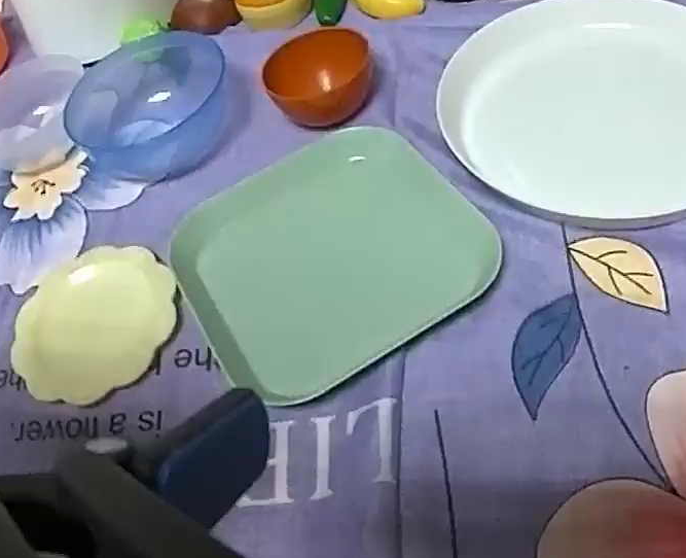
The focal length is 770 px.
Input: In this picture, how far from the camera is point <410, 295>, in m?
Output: 0.352 m
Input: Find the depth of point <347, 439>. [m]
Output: 0.317 m
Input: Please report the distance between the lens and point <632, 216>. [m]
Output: 0.340 m
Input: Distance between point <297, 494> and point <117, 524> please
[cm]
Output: 24.0 cm
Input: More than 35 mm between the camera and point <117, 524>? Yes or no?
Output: yes
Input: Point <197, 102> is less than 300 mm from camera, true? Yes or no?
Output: no
